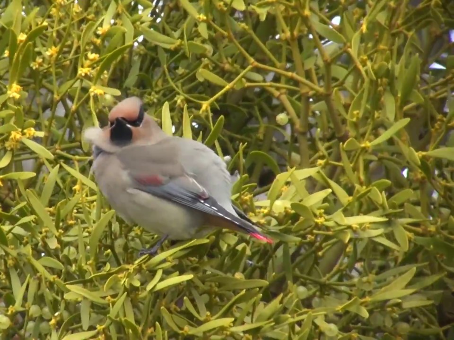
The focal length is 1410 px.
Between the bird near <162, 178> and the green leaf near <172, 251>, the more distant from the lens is the bird.
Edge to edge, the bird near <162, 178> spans 7.3cm.
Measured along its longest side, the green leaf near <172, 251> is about 4.1cm.
